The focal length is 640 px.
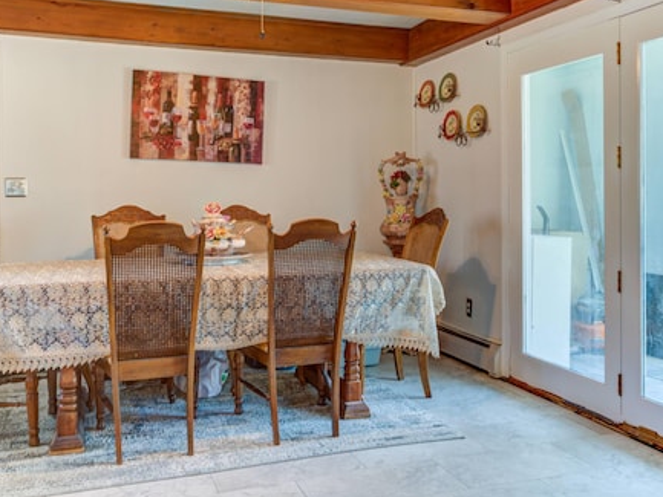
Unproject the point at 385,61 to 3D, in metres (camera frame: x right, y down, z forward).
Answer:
(0.44, -1.52, 5.13)

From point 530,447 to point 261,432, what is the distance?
1.28 metres

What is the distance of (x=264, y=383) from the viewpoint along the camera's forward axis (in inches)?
160

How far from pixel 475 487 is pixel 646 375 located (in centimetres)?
105

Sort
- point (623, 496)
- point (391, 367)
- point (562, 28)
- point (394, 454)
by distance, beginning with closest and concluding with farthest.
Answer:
point (623, 496)
point (394, 454)
point (562, 28)
point (391, 367)

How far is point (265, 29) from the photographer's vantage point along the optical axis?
4.72 meters

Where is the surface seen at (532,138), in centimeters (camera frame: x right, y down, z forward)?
(120, -66, 376)

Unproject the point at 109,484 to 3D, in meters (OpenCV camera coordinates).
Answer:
(-0.88, 0.93, 2.62)

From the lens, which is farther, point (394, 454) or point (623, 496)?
point (394, 454)

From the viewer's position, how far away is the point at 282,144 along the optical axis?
4.96 m

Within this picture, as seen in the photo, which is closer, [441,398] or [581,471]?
[581,471]

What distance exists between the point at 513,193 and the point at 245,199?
203 centimetres

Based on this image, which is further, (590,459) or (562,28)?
(562,28)

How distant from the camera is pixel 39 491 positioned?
8.41 feet

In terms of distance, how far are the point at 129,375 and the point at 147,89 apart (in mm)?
2495

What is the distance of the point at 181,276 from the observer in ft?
9.01

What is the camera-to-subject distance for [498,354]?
13.4 ft

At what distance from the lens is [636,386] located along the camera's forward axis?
3.01 m

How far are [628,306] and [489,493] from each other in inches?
47.0

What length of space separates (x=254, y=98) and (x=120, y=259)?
8.27 feet

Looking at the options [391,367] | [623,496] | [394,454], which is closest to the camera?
[623,496]

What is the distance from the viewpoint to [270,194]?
4.95 metres

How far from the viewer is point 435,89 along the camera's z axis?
4.85 meters
